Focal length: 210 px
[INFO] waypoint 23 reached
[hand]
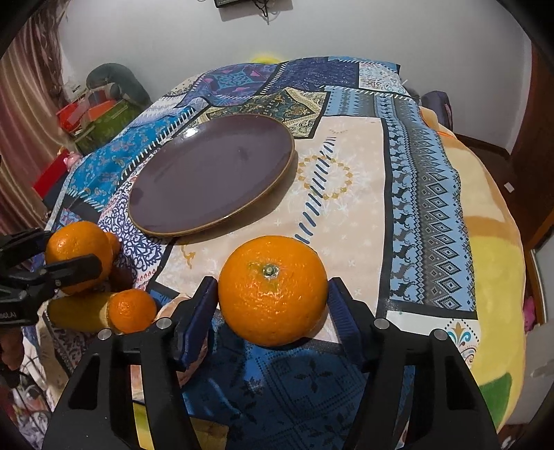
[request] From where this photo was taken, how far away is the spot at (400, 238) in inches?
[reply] 5.7
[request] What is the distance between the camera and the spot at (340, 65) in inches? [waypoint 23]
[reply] 15.0
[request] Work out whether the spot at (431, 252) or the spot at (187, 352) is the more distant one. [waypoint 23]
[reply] spot at (431, 252)
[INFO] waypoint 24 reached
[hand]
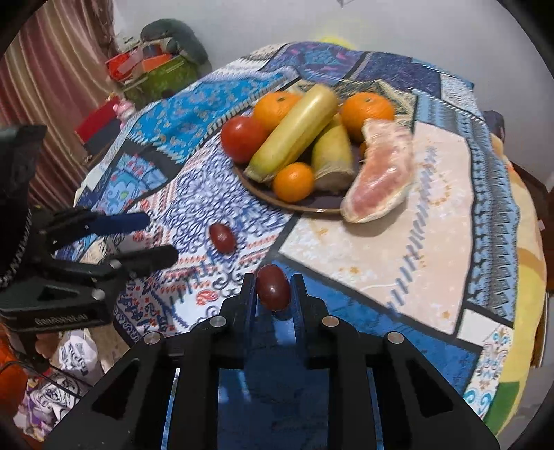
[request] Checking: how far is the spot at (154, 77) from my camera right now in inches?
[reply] 37.9
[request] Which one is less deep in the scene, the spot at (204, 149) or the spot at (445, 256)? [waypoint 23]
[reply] spot at (445, 256)
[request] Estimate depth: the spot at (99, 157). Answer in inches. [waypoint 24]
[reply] 27.8
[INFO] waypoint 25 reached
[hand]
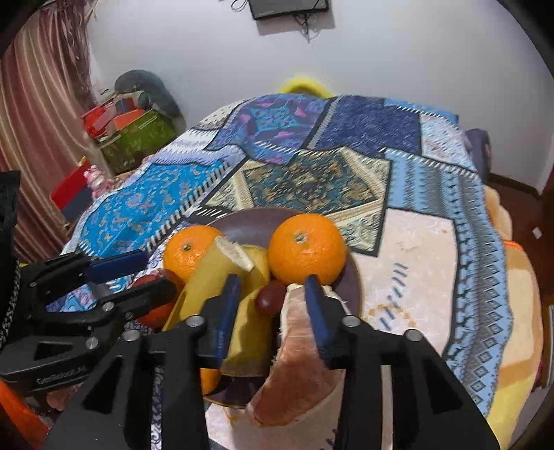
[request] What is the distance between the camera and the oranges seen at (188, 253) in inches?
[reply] 6.6
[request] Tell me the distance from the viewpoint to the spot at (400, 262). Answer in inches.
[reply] 7.0
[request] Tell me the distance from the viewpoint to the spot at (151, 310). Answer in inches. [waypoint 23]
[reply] 4.8
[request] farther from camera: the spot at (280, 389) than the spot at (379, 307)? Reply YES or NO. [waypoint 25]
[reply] NO
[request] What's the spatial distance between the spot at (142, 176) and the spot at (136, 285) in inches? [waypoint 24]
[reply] 6.0
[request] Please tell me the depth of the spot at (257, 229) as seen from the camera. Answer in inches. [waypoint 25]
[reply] 8.8
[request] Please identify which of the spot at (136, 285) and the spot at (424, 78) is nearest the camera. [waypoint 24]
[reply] spot at (136, 285)
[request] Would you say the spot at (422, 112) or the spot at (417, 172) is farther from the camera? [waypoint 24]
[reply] spot at (422, 112)
